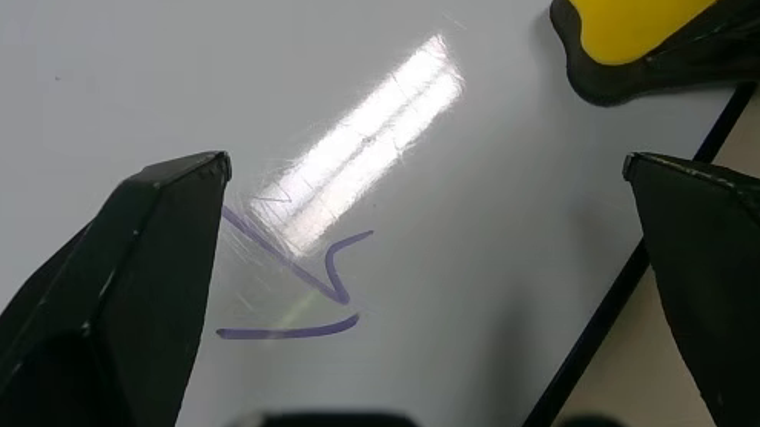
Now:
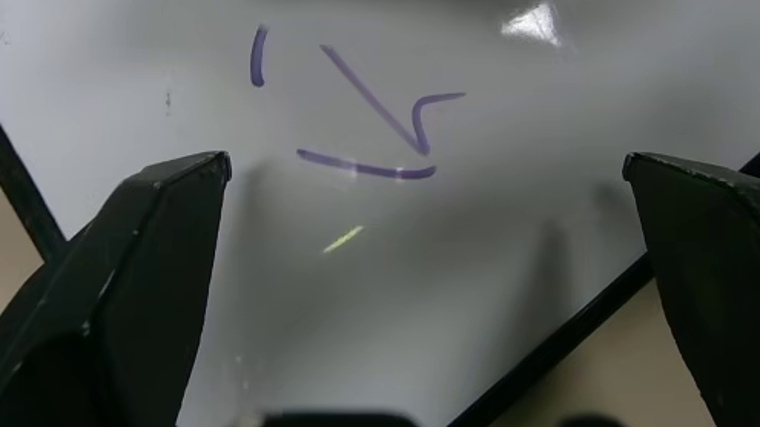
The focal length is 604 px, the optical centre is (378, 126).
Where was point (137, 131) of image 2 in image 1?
hidden
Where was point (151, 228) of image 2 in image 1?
on the gripper
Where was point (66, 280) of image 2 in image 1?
on the gripper
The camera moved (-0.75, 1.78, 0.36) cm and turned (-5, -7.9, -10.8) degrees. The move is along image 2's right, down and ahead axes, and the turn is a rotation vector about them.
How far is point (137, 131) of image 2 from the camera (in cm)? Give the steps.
Match in image 1: hidden, so can't triangulate
Depth ~ 11.7 cm
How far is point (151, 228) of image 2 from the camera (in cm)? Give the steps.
Match in image 1: it moves with the camera, so can't triangulate
Depth ~ 7.0 cm
